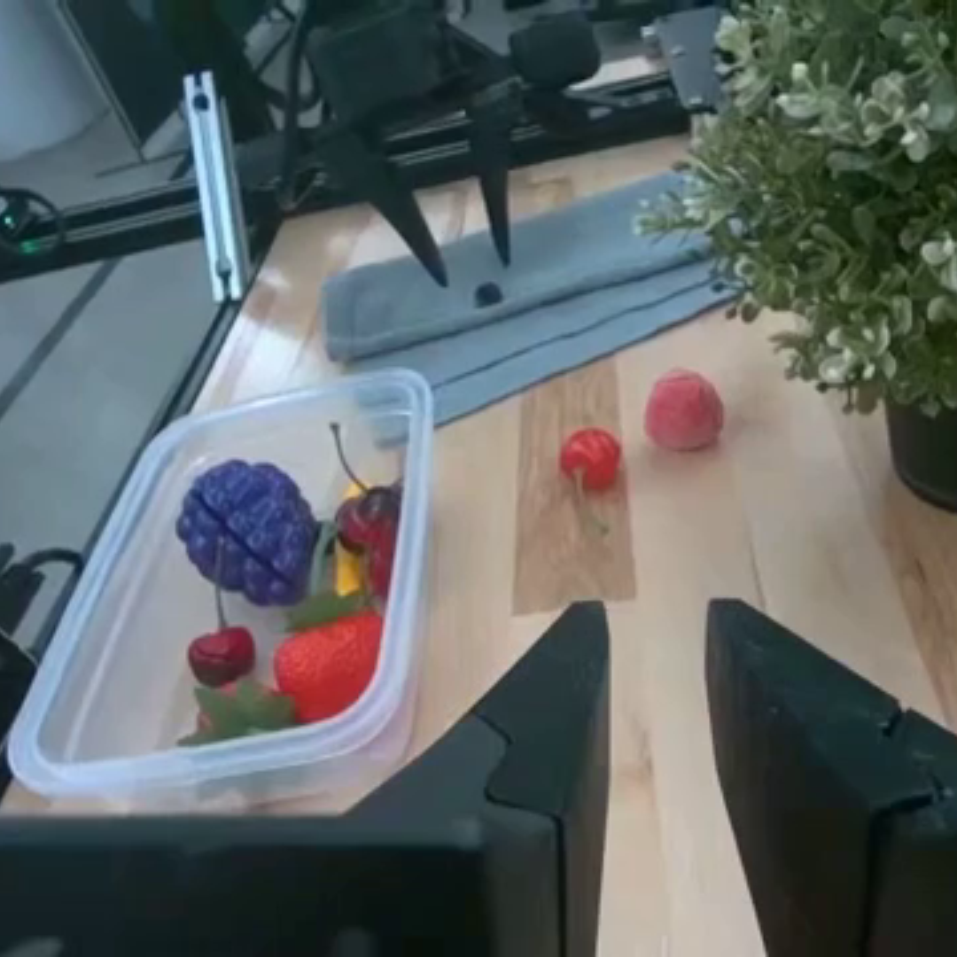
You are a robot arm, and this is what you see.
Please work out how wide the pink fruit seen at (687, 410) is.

30 millimeters

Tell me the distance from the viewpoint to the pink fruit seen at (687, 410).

348 millimeters

